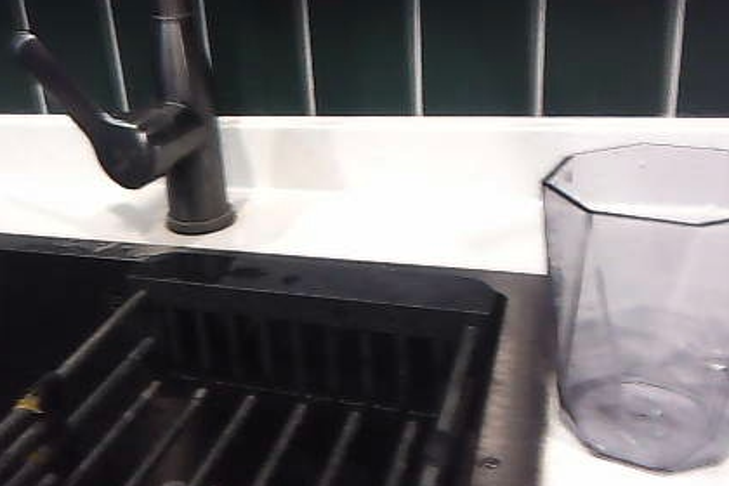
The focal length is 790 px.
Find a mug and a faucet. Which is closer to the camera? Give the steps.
Mug: pixel (667, 302), depth ~ 25.1 cm
Faucet: pixel (172, 127), depth ~ 48.2 cm
Compare the depths: 25.1 < 48.2
Closer: mug
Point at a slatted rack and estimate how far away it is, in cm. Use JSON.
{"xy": [295, 424], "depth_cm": 43.7}
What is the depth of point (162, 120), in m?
0.477
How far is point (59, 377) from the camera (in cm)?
39.5
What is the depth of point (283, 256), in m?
0.471
